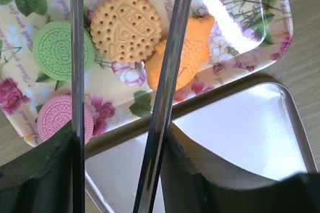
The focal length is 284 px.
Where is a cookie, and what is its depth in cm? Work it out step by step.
Location: (125, 27)
Opposite edges: (101, 3), (151, 53)
Span in the image = sqrt((151 - 101)**2 + (53 - 3)**2) = 71 px
Actual span ~ 4.8 cm
Depth = focal length * actual span / span in the image = 284 * 4.8 / 71 = 19.2 cm
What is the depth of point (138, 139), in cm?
23.8
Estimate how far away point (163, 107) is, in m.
0.116
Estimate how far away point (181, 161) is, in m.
0.091
